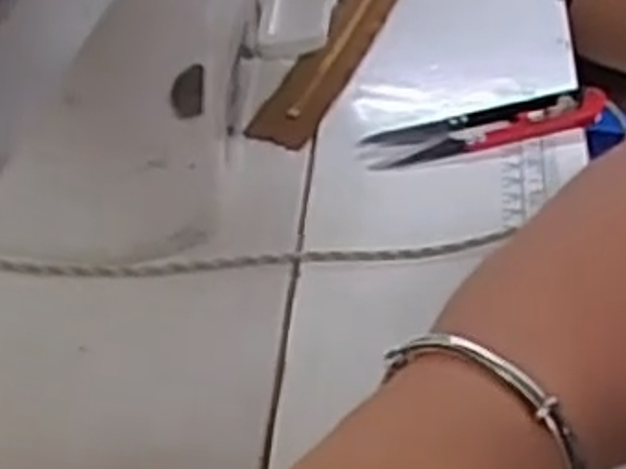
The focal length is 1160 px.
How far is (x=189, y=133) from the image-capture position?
38.3 centimetres

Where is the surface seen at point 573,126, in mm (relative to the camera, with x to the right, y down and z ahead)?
(107, -44, 477)

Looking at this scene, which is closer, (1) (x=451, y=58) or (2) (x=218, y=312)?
(2) (x=218, y=312)

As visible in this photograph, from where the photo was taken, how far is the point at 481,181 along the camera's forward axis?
17.92 inches

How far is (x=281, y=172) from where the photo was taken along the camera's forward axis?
1.454ft

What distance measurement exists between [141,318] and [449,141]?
0.151 metres

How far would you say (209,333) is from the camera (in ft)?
1.294

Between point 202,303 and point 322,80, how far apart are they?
5.25 inches

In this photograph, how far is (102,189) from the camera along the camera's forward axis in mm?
386

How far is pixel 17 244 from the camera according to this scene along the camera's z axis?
400 millimetres

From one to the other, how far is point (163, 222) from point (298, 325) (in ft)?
0.191

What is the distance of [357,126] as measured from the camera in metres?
0.474

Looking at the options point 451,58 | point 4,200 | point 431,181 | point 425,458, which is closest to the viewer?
point 425,458

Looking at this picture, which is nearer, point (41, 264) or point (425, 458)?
point (425, 458)

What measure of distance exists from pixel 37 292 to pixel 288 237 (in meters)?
0.090

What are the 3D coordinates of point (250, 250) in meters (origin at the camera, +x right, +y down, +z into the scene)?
(-0.022, 0.006, 0.409)

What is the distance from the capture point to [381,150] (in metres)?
0.461

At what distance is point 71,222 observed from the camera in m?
0.393

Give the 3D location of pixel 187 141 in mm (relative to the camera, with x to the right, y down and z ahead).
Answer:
(-41, -31, 384)

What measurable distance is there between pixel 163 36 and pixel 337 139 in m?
0.130

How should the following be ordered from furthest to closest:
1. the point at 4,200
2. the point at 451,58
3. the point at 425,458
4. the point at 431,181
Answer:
the point at 451,58, the point at 431,181, the point at 4,200, the point at 425,458
